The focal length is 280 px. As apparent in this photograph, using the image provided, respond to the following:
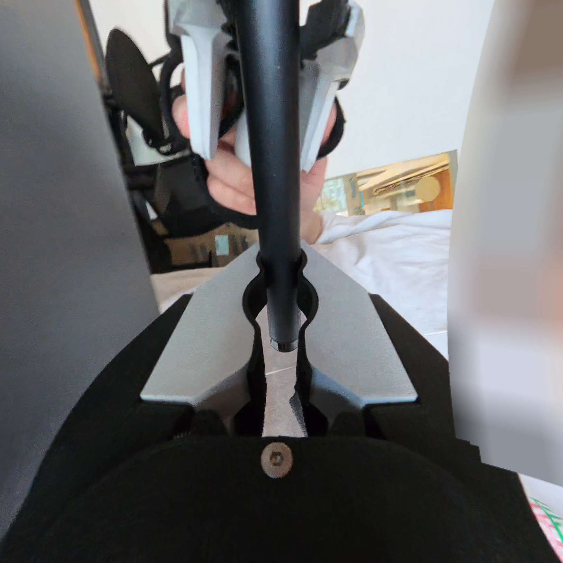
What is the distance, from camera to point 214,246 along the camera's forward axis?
219.5cm

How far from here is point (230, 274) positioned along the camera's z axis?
4.19 inches

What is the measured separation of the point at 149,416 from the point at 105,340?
0.251 feet

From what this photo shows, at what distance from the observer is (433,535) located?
44 millimetres

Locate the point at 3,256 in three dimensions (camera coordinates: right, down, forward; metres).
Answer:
(-0.086, -0.008, 0.087)

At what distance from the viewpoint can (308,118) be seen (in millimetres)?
114

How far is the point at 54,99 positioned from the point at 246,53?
101 millimetres

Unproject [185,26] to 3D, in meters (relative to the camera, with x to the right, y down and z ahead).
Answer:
(-0.030, -0.081, 0.084)

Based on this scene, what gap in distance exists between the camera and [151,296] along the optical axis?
163mm

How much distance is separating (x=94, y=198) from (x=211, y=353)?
0.10 m

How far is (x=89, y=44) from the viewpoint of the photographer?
6.054 feet

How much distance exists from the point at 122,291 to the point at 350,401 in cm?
12.2

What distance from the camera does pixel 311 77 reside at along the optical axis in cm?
10.6

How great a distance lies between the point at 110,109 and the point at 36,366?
218.5 cm

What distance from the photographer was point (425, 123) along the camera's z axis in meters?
1.87

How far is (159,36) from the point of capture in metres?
1.87

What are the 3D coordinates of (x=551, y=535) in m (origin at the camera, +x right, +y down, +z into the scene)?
(0.173, 0.162, 0.185)

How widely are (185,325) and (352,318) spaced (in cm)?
5.1
